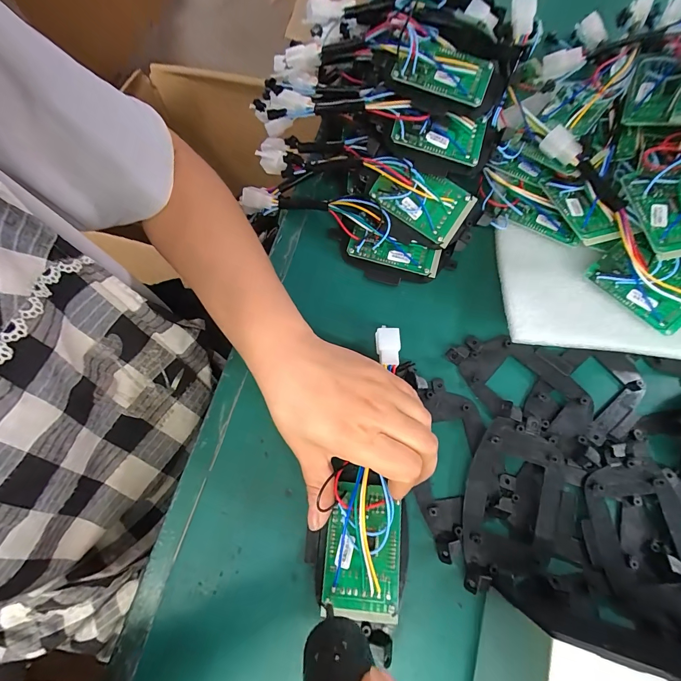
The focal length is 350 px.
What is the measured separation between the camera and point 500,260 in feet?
0.984

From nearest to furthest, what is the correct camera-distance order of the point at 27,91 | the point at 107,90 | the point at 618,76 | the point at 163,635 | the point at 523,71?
the point at 27,91 < the point at 163,635 < the point at 107,90 < the point at 618,76 < the point at 523,71

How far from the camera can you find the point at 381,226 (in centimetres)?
30.8

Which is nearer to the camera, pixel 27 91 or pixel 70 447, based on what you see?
pixel 27 91

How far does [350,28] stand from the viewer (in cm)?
38.5

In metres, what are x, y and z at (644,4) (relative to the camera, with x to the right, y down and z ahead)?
(0.290, -0.321, 0.332)

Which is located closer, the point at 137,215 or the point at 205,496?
the point at 205,496

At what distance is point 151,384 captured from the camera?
12.13 inches

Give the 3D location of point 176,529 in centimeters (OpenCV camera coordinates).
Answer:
(-11.6, 13.4, 24.6)

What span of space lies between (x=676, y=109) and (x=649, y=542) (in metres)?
0.336

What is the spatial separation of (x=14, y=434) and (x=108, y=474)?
10.9 centimetres

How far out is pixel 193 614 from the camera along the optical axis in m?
0.230

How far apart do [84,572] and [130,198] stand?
0.323 metres

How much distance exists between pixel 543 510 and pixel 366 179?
29.8cm

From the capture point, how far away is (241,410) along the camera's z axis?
27.6cm

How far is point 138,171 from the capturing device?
0.242m

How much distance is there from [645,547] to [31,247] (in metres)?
0.450

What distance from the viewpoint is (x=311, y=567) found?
0.777ft

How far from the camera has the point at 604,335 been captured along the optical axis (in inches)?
10.30

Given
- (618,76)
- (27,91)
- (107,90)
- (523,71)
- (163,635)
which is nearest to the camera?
(27,91)

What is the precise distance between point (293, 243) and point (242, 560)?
259mm

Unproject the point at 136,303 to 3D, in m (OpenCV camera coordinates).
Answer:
(-0.157, -0.028, 0.268)

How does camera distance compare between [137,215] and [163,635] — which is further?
[137,215]
